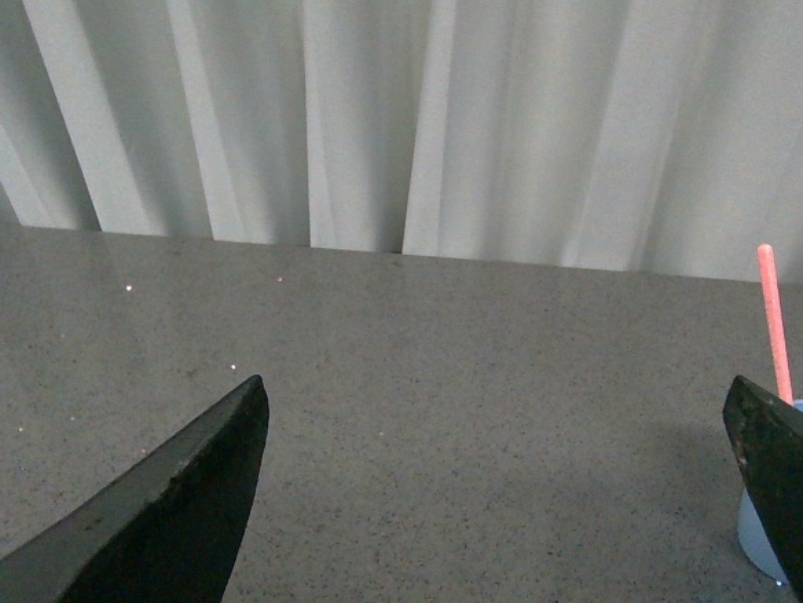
The pinkish-red chopstick sits on which side of the fingers, left or right?
Right
